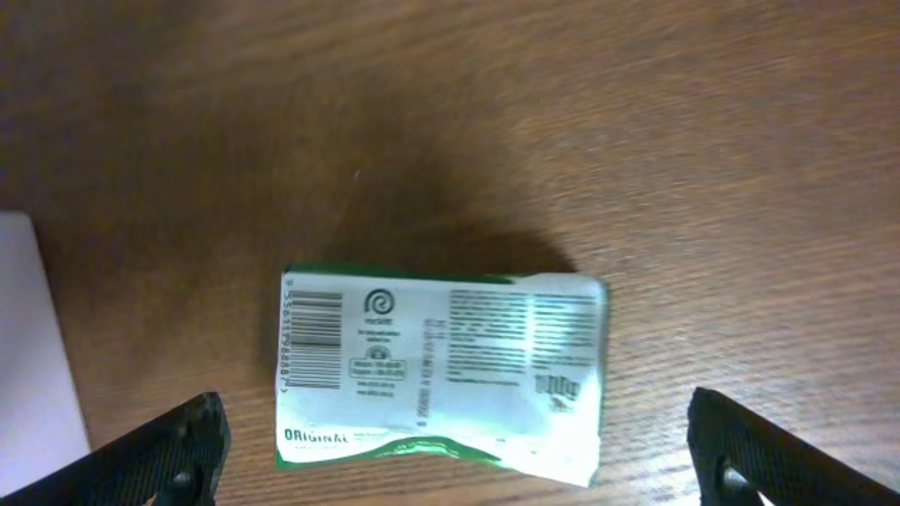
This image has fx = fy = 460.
I need the width of the green-and-white packet.
Options: 2.4cm | 4.6cm
-> 4.6cm
What size is the green-and-white packet along its longest edge?
Options: 12.3cm | 5.8cm | 8.4cm
-> 8.4cm
